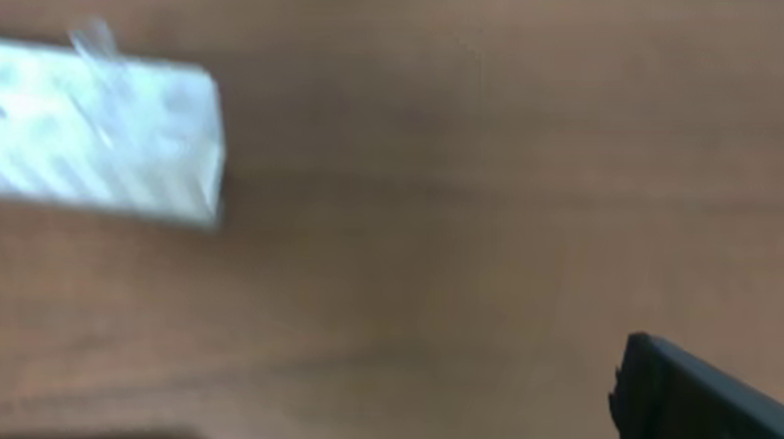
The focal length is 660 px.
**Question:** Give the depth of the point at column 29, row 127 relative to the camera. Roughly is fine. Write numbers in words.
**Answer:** Thirty-one centimetres.

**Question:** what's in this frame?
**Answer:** A blurry close view of a brown wood-look surface with a shiny pale bluish-white object partly in view at the upper left and a dark object, maybe part of the gripper, at the lower right corner.

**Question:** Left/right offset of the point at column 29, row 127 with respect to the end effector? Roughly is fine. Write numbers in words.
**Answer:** Fourteen centimetres left.

